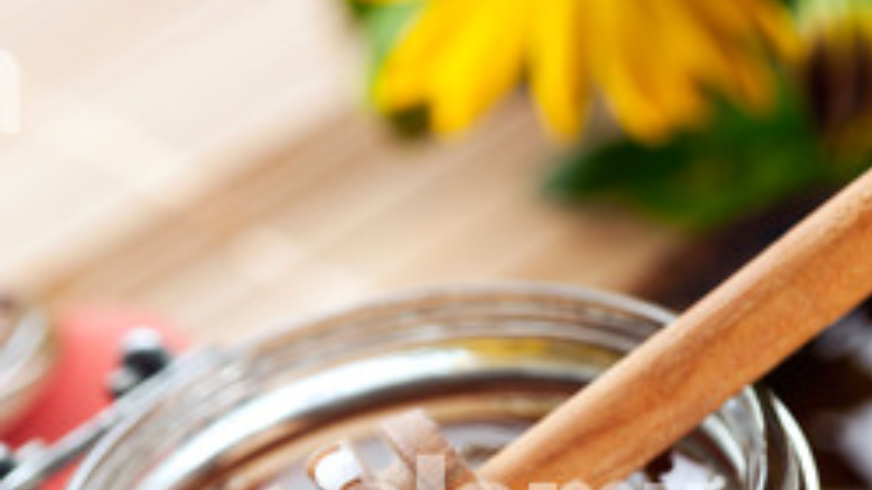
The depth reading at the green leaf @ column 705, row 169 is 538 millimetres.
